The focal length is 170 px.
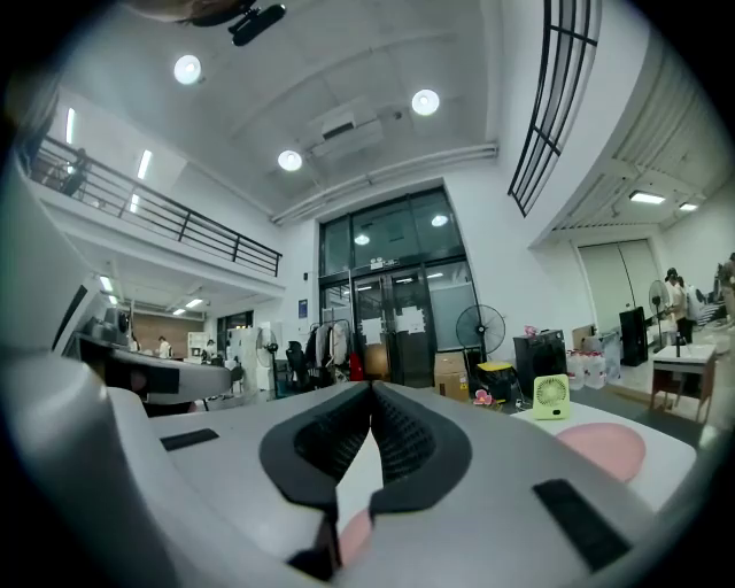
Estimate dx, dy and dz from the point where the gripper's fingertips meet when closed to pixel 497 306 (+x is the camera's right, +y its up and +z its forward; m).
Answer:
(2.388, -0.089, 2.829)

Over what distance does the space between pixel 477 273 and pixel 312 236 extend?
4.396 m

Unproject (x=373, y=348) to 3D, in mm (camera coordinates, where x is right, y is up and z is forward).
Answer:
(13, -1151, 3934)

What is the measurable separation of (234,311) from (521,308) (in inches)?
340.86

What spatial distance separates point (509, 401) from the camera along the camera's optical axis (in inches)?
75.83

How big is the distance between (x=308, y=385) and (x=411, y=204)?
15.905 feet

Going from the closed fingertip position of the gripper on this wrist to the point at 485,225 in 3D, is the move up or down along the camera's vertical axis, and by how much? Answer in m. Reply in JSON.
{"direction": "up", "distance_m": 1.635}

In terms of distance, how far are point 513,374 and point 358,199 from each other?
515.3 cm

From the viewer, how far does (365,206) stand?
469.1cm

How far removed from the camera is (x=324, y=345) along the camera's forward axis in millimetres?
3688

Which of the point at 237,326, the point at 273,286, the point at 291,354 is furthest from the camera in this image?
the point at 237,326

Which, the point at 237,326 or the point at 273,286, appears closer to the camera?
the point at 273,286

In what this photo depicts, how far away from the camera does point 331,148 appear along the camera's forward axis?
11.073ft

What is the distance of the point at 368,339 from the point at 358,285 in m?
1.355

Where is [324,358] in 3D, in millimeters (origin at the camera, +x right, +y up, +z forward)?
(-1060, -1312, 3616)

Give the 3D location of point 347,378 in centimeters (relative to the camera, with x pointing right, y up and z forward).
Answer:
(-55.0, -169.9, 351.0)

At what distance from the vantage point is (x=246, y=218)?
4.085 meters

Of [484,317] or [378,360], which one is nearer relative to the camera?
[484,317]

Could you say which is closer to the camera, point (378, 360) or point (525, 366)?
point (525, 366)

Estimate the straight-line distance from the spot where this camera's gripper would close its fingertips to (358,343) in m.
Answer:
4.114

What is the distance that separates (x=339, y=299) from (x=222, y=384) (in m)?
4.521

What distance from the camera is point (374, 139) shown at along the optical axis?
3285mm

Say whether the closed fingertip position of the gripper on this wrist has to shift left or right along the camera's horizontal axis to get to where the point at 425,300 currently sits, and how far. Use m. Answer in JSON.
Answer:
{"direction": "right", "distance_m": 1.140}

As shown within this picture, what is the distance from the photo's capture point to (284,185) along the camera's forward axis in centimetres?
470.6

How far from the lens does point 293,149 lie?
3657 millimetres

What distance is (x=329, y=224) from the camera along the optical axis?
5.238 meters

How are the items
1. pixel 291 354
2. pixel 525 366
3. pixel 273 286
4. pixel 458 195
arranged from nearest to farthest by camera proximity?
pixel 525 366
pixel 291 354
pixel 458 195
pixel 273 286
